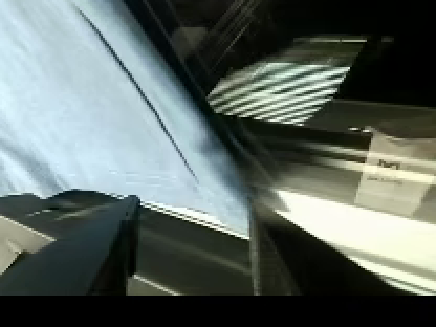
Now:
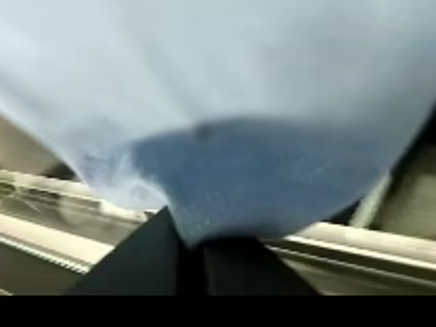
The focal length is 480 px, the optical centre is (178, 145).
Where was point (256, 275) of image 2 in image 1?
on the gripper
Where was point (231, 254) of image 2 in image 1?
on the gripper
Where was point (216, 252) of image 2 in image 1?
on the gripper
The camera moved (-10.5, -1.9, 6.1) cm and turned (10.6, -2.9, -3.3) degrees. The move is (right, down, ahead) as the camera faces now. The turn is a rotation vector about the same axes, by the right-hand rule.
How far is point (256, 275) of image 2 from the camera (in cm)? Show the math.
Match in image 1: it moves with the camera, so can't triangulate
Depth ≈ 10.5 cm
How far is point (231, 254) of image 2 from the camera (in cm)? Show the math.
Match in image 1: it moves with the camera, so can't triangulate
Depth ≈ 11.5 cm
